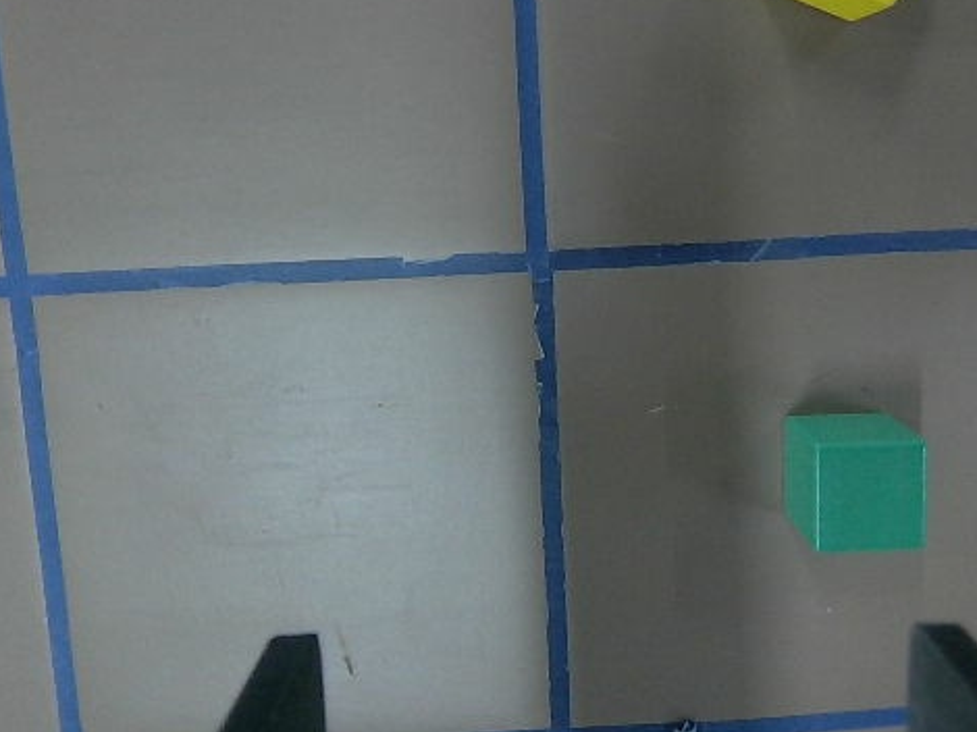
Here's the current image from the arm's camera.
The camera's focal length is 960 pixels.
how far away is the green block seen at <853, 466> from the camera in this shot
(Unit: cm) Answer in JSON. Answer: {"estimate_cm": 41.3}
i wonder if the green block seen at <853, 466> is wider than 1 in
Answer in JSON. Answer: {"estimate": true}
